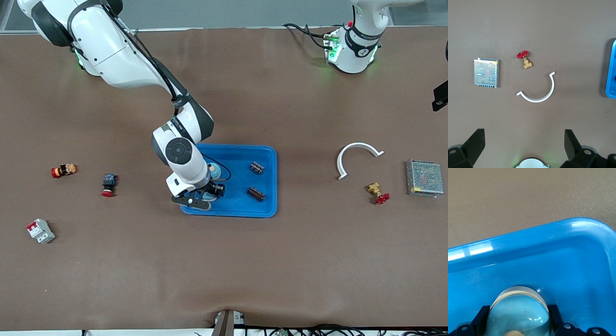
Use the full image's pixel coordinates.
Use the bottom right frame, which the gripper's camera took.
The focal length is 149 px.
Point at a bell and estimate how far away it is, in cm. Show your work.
Pixel: (519, 316)
Endpoints: (488, 317), (549, 317)
Size in pixels = 549 - 488 = 61 px
True size ~ 5.3 cm
Depth = focal length * true size / size in pixels = 149 * 5.3 / 61 = 12.9 cm
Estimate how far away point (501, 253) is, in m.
0.128
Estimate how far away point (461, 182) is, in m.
0.156
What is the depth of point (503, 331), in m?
0.116
